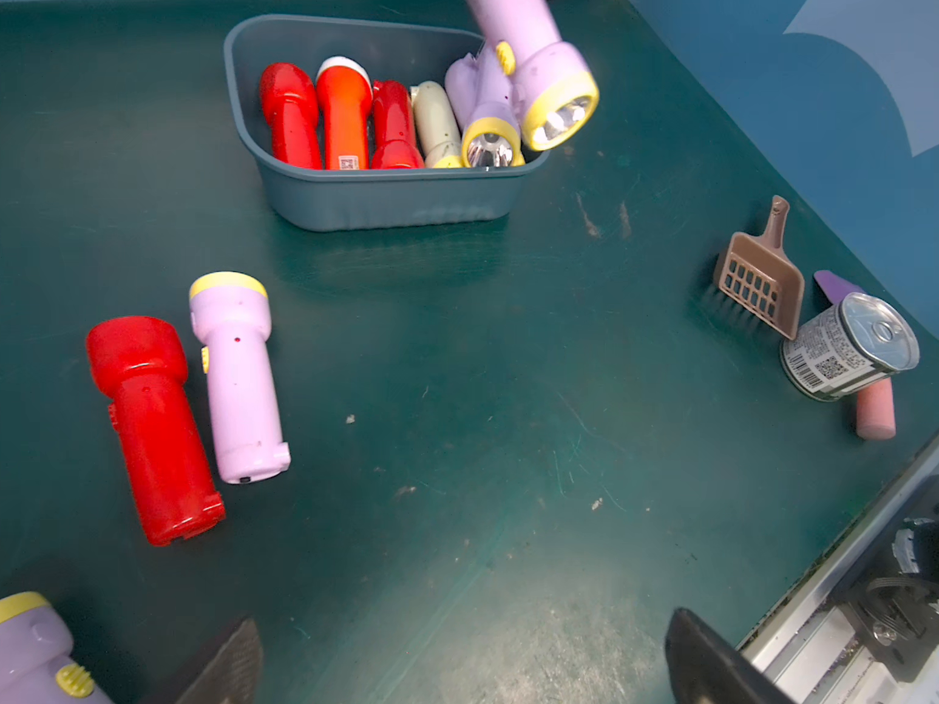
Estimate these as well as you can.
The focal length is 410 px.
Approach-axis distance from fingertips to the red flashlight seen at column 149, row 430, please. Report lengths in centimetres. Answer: 12 centimetres
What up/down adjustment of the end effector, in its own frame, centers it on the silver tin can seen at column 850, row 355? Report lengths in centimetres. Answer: down by 5 centimetres
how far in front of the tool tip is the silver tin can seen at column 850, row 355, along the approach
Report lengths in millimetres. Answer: 245 millimetres
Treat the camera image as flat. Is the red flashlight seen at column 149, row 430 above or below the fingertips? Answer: above
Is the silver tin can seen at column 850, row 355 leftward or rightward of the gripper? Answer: right
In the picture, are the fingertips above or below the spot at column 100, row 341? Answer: below
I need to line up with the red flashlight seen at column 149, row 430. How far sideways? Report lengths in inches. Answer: left by 6 inches
